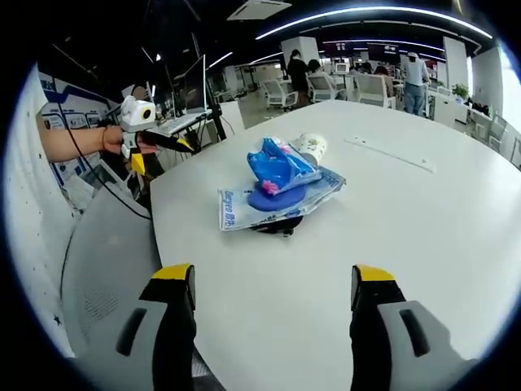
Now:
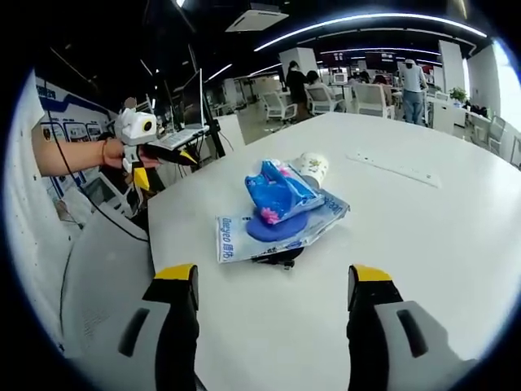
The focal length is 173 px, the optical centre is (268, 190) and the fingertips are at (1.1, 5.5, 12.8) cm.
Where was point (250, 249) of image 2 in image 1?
[251, 218]
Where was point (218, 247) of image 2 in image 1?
[220, 217]
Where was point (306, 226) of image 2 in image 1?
[304, 198]
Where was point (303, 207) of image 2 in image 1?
[302, 179]
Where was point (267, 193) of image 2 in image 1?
[268, 167]
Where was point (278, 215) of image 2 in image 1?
[278, 186]
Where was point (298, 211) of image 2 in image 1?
[297, 183]
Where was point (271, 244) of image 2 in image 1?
[271, 213]
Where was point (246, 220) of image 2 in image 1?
[247, 193]
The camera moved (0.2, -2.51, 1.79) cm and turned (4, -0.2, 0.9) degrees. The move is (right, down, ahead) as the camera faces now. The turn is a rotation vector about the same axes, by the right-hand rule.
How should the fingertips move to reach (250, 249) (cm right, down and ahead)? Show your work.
In image 1: (251, 218)
Lens distortion: too large to triangulate
Estimated depth ≈ 24.2 cm
Right of the camera ≈ -2.7 cm
Down from the camera ≈ 8.8 cm
From the fingertips = (right, down, depth) − fingertips = (-2.7, 8.8, 24.2) − (1.1, 5.5, 12.8) = (-3.8, 3.3, 11.4) cm
Would the fingertips close on that exact spot? no
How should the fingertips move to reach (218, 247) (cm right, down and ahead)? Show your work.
In image 1: (220, 217)
Lens distortion: too large to triangulate
Estimated depth ≈ 24.4 cm
Right of the camera ≈ -7.6 cm
Down from the camera ≈ 8.7 cm
From the fingertips = (right, down, depth) − fingertips = (-7.6, 8.7, 24.4) − (1.1, 5.5, 12.8) = (-8.7, 3.2, 11.6) cm
Would the fingertips close on that exact spot? no
